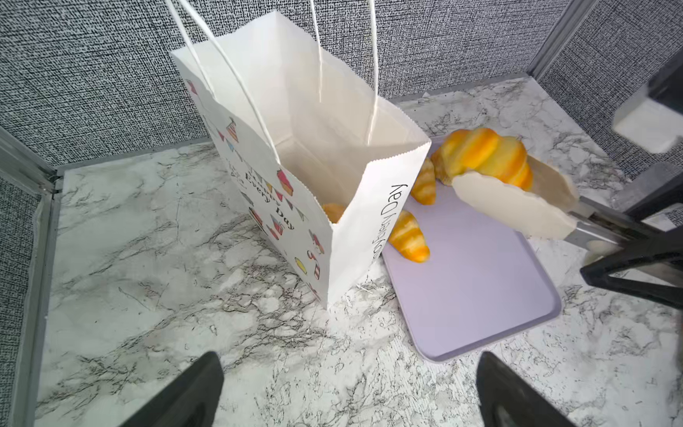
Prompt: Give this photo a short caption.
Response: Gripper holding a croissant-shaped item

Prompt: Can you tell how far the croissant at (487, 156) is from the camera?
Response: 21.2 centimeters.

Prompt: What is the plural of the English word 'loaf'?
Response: Loaves

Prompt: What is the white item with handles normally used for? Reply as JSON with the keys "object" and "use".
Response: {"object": "paper bag", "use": "carrying gifts or shopping"}

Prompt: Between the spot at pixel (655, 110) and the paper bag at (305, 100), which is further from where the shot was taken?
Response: The paper bag at (305, 100).

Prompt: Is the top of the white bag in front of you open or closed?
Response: The top of the white bag is open.

